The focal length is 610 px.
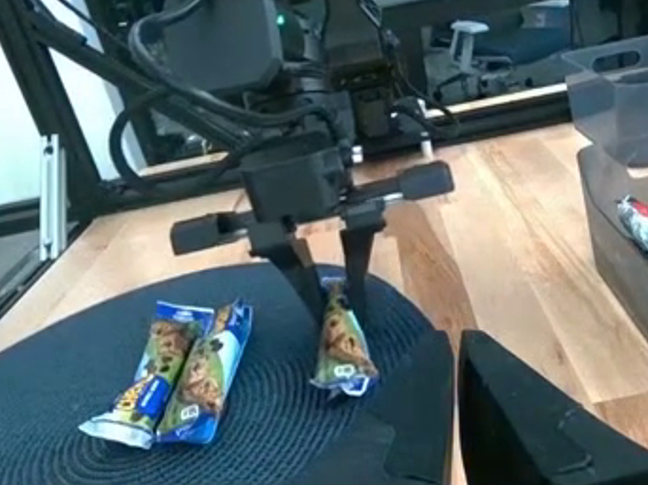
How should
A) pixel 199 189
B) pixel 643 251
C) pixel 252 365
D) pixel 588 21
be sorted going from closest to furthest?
pixel 643 251 < pixel 252 365 < pixel 199 189 < pixel 588 21

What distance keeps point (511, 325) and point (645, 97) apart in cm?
30.4

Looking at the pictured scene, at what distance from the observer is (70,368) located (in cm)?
45.7

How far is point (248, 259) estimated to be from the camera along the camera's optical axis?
1.867 feet

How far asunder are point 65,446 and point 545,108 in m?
0.627

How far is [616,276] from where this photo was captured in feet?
1.217

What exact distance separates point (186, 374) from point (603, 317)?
260mm

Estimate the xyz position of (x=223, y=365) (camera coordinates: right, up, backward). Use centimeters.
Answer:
(-6.0, -7.6, -38.7)

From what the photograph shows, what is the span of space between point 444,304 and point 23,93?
1.848ft

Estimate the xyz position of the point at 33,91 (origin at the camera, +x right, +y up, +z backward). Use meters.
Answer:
(-0.322, 0.169, -0.724)

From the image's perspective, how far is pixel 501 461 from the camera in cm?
7.0

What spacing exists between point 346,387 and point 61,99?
0.557m

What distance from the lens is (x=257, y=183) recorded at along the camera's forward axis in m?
0.347

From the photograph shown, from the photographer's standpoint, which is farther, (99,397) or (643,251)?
(99,397)

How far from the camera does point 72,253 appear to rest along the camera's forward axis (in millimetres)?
694

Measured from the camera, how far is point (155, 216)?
744mm

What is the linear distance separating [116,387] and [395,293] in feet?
0.653

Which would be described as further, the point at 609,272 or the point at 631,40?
the point at 631,40

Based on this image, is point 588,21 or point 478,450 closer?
point 478,450

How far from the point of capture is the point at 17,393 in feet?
1.446

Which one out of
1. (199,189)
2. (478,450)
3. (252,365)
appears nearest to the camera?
(478,450)

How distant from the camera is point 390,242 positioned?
1.744ft

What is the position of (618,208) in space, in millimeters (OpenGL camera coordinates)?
(205, 24, -404)
